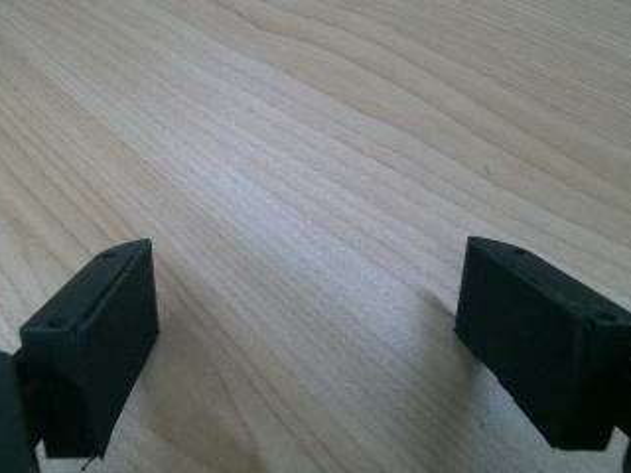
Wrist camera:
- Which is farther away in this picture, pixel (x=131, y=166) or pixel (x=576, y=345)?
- Pixel (x=131, y=166)
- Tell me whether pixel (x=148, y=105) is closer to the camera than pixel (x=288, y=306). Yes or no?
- No
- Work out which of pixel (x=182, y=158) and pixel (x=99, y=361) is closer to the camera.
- Pixel (x=99, y=361)
